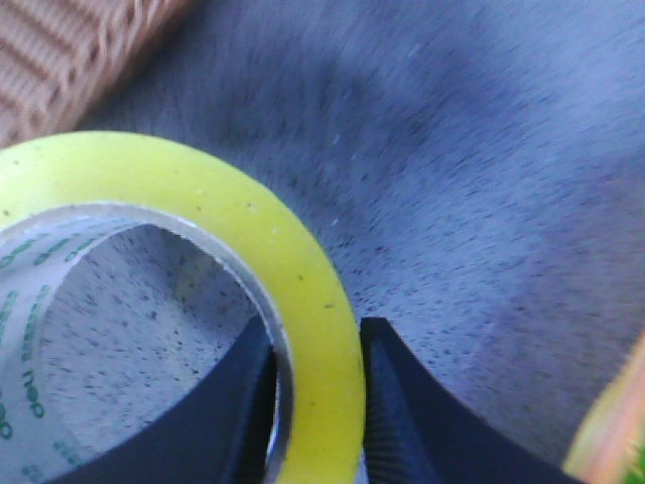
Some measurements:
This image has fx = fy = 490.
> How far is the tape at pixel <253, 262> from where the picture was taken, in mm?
The camera is 97 mm from the tape at pixel <253, 262>.
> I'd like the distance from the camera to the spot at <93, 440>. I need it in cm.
The depth is 23.2 cm.
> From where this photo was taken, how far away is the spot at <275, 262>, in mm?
Estimated at 98 mm.
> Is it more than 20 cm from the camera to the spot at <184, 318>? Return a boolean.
true
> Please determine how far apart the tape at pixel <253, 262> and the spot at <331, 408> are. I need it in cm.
3.2 cm or so.
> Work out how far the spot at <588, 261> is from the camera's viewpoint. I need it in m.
0.245 m or so.
